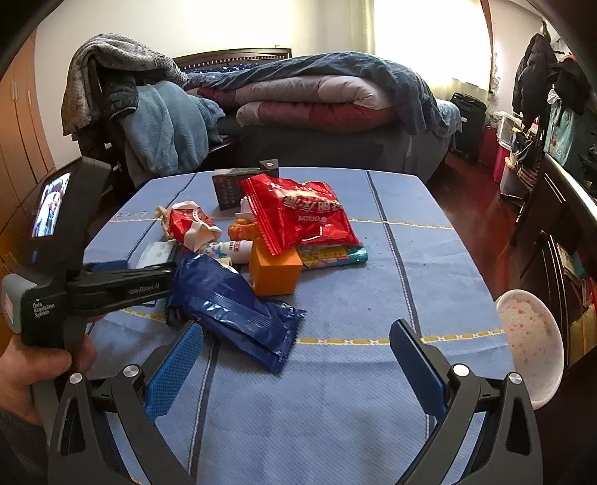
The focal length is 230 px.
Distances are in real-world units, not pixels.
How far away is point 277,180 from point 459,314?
21.2 cm

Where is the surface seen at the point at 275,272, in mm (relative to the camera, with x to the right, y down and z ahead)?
(-15, 13, 178)

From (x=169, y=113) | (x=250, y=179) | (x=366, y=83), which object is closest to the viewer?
(x=250, y=179)

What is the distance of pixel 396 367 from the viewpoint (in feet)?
0.48

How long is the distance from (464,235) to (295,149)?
1.03m

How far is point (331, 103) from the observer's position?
50.5cm

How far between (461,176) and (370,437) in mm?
2191

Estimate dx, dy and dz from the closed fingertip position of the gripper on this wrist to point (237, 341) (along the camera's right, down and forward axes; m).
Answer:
(-0.042, 0.025, 0.023)

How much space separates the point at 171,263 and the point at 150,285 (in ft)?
0.20

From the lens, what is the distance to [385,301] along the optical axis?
190 mm

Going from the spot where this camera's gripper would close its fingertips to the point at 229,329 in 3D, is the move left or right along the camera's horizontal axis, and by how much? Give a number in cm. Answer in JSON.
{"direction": "left", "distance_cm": 4.8}

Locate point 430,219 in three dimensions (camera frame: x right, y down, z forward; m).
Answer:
(0.187, -0.050, 0.273)

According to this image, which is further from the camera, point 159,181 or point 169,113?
point 169,113

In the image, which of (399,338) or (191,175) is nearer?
(399,338)

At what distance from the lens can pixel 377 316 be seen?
0.591ft

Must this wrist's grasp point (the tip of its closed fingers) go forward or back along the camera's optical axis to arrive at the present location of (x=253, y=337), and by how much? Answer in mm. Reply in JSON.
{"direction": "forward", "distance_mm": 24}

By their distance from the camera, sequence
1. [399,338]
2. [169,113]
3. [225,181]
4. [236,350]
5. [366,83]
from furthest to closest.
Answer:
1. [169,113]
2. [366,83]
3. [225,181]
4. [236,350]
5. [399,338]

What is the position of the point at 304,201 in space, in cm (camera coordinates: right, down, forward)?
(0.8, -4.7, 19.2)

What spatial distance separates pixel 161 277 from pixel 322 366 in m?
0.14

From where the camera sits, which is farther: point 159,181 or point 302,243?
point 159,181

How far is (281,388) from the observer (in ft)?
0.47

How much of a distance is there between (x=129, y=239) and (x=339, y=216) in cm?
29.7

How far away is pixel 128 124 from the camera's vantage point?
44.9cm

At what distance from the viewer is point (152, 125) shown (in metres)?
0.50

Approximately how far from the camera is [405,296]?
0.19 metres

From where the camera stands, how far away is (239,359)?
0.16 metres

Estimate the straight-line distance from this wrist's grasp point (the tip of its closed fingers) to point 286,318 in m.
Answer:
0.05
